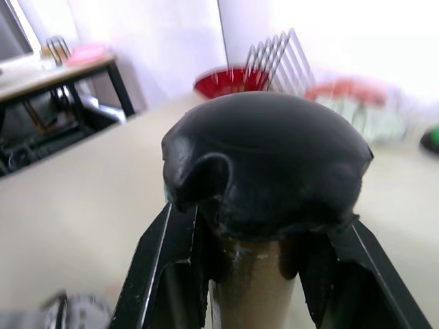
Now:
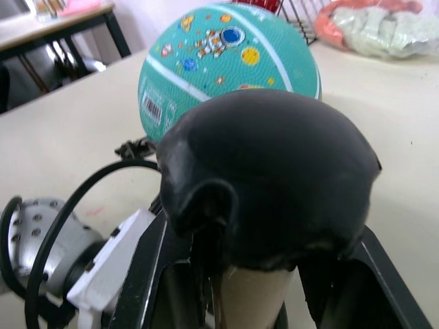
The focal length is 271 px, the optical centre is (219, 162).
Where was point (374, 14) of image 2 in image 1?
[348, 106]
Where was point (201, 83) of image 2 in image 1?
hidden
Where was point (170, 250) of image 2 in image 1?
on the gripper
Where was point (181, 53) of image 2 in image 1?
hidden
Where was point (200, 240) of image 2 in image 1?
on the gripper
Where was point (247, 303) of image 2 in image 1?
on the gripper
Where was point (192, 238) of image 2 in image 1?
on the gripper
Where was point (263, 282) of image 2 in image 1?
on the gripper
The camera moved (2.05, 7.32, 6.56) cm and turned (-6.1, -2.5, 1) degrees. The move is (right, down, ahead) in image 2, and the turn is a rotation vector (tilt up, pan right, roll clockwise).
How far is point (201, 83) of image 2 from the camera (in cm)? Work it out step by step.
Same point in image 1: hidden, so can't triangulate
Depth ≈ 18.4 cm
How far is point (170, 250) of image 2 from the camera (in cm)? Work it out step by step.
Same point in image 1: it moves with the camera, so can't triangulate
Depth ≈ 6.3 cm
